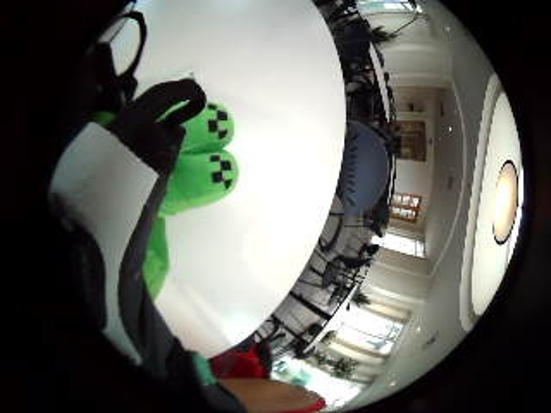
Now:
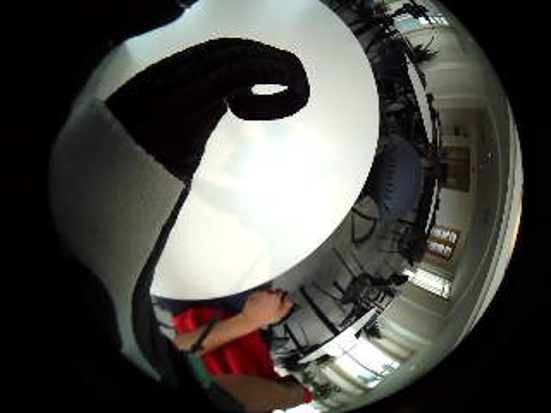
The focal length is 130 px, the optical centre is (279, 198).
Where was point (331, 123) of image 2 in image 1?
[278, 126]
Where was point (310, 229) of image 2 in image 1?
[270, 297]
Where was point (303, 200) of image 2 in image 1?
[249, 277]
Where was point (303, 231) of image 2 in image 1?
[261, 303]
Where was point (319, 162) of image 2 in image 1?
[262, 212]
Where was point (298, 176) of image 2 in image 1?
[228, 252]
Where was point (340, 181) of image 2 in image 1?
[301, 223]
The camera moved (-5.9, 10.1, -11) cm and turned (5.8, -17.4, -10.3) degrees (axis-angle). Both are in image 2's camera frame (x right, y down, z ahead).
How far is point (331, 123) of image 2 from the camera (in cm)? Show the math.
Match in image 1: (278, 126)
Lens distortion: too large to triangulate
Estimated depth ≈ 24.7 cm
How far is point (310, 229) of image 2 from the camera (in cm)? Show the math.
Match in image 1: (270, 297)
Lens distortion: too large to triangulate
Estimated depth ≈ 26.1 cm
